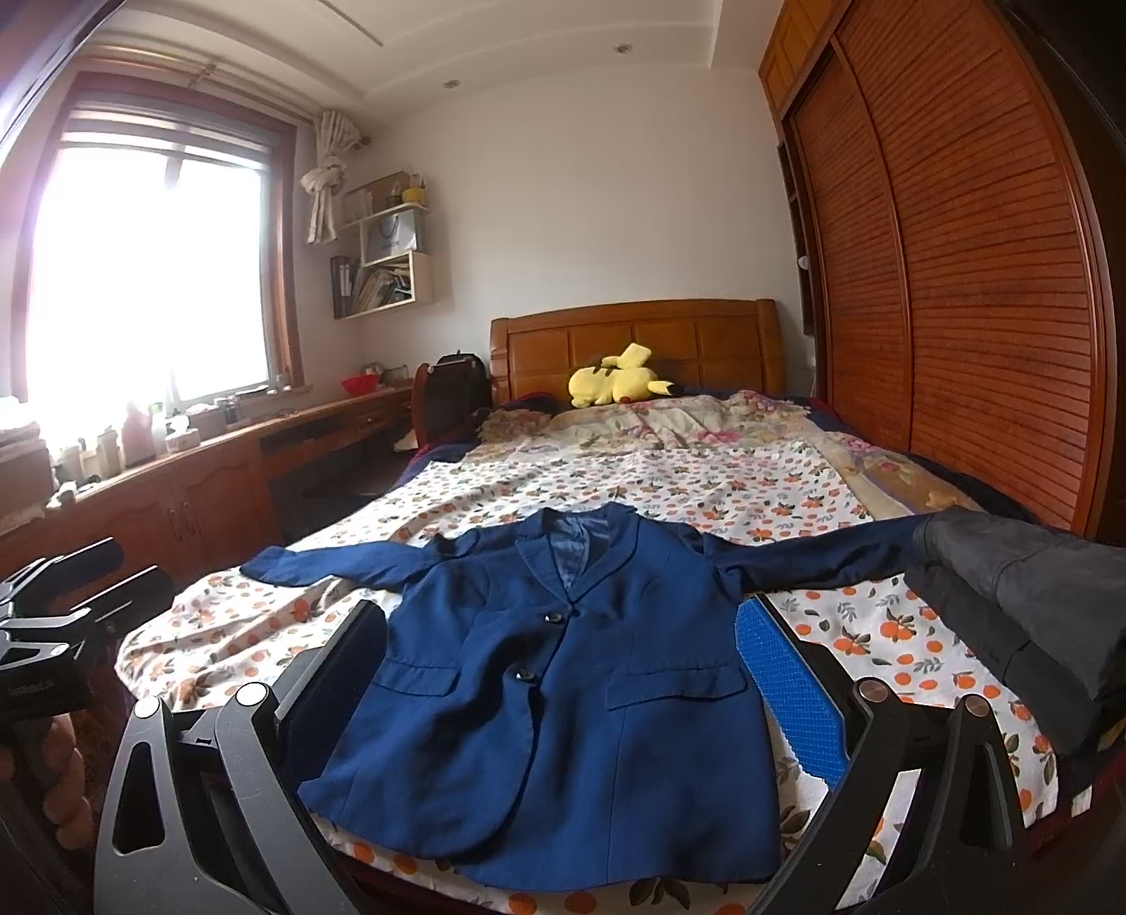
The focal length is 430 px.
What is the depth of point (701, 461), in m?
1.13
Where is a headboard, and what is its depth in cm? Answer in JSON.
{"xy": [721, 344], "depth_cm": 195.7}
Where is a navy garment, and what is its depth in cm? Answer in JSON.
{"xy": [557, 722], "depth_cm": 34.1}
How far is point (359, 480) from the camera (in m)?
1.59
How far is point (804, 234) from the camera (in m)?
1.43
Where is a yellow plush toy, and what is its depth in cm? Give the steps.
Location: (623, 379)
Endpoints: (569, 385), (650, 369)
Span in the image = sqrt((650 - 569)^2 + (385 - 369)^2) = 83 px
Physical span: about 38.2 cm
Distance from the camera = focal length * physical span / span in the image = 430 * 38.2 / 83 = 197.9 cm
